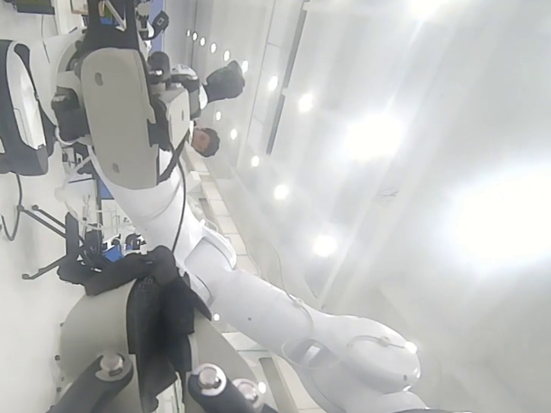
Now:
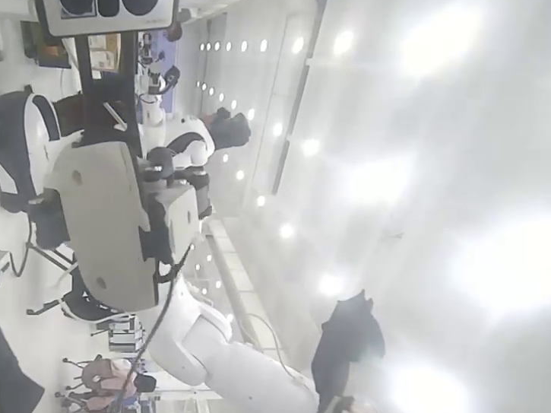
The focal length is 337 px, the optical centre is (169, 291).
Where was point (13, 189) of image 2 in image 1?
[0, 148]
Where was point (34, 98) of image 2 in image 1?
[15, 47]
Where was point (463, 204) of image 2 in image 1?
[459, 158]
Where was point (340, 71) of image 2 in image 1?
[339, 16]
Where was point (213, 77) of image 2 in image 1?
[204, 25]
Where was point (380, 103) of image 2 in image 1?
[380, 50]
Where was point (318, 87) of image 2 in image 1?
[316, 35]
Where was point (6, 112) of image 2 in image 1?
out of view
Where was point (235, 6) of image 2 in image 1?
out of view
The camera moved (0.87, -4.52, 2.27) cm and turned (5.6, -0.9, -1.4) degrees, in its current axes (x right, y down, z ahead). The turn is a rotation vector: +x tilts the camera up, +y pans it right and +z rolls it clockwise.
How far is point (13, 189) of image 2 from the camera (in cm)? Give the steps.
In image 1: (0, 148)
Lens distortion: small
Without the rotation = (0, 148) rotated by (-5.6, 0.9, 1.4) degrees = (15, 183)
Parallax in y = 183 - 189 = -6 px, too small to triangulate
Depth ~ 207.5 cm
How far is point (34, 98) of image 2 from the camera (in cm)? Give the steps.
In image 1: (15, 47)
Lens distortion: small
Without the rotation = (15, 47) rotated by (-5.6, 0.9, 1.4) degrees = (36, 92)
Parallax in y = 92 - 98 = -6 px, too small to triangulate
Depth ~ 193.5 cm
